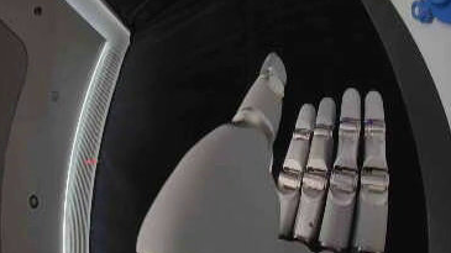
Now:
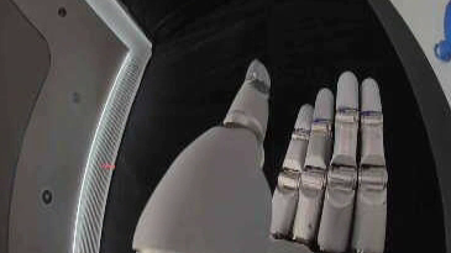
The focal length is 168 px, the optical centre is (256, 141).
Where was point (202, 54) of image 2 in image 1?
[180, 38]
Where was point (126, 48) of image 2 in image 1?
[104, 39]
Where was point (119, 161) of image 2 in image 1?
[101, 156]
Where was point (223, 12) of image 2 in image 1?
out of view
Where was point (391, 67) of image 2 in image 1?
[374, 43]
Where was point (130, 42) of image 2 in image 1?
[107, 32]
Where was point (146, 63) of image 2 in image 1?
[125, 52]
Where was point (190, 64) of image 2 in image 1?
[169, 49]
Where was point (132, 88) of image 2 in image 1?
[112, 79]
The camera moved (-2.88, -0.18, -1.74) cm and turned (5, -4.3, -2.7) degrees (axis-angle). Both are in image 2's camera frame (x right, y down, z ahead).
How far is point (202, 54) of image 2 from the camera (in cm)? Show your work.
Same point in image 1: (180, 38)
Lens distortion: too large to triangulate
Depth ≈ 114.5 cm
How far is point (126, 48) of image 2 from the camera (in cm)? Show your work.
Same point in image 1: (104, 39)
Lens distortion: too large to triangulate
Depth ≈ 135.5 cm
